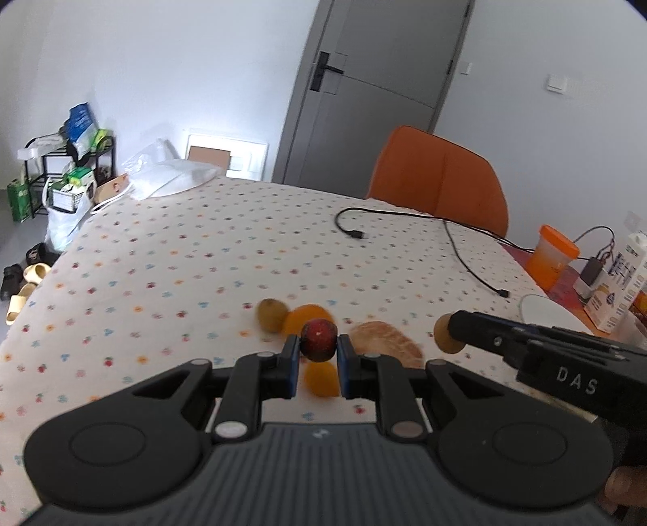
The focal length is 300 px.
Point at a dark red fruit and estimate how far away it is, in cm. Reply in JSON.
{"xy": [318, 335], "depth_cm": 14.1}
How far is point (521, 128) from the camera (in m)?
0.991
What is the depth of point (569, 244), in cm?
44.3
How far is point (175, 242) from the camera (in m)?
0.296
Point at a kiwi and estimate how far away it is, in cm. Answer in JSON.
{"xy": [273, 313], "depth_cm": 22.7}
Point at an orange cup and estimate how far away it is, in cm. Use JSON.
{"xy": [556, 251], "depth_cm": 44.9}
